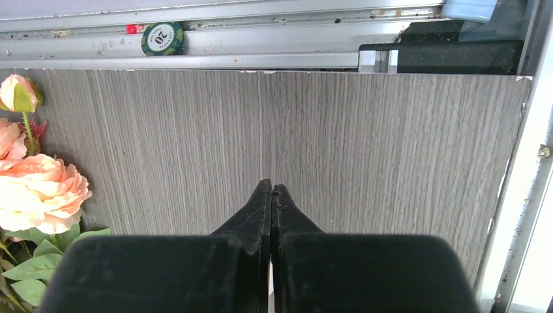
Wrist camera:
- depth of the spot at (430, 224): 7.4 inches.
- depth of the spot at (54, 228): 8.9 inches.
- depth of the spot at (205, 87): 8.0 inches.
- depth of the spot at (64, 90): 9.4 inches.
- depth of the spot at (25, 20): 11.5 inches.
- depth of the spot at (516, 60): 6.2 inches.
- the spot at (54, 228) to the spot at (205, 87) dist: 6.7 inches.
